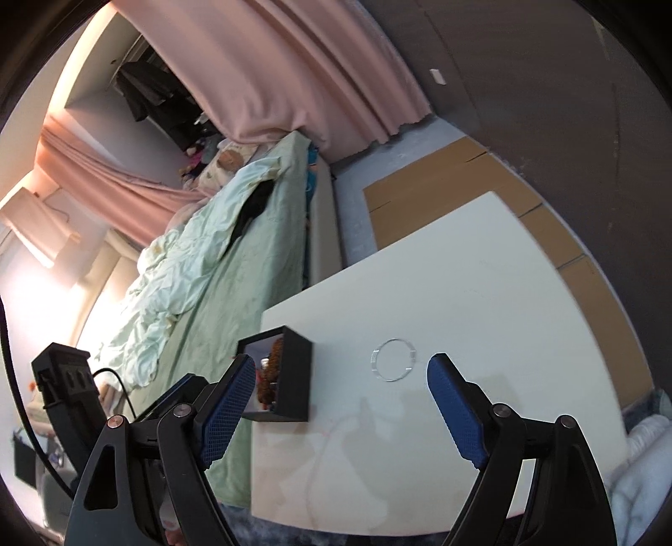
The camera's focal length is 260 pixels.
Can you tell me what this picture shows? A gripper with two blue-padded fingers is over a white table holding a thin ring and a dark open box, with a bed and curtains in the background.
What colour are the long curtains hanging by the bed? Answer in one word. Pink
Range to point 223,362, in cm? Around 47.4 cm.
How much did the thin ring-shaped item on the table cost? The photo can't tell me that.
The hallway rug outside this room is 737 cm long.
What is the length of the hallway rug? 737 cm
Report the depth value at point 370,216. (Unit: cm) Around 120.2 cm.
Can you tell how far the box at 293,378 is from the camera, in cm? Around 30.0 cm.
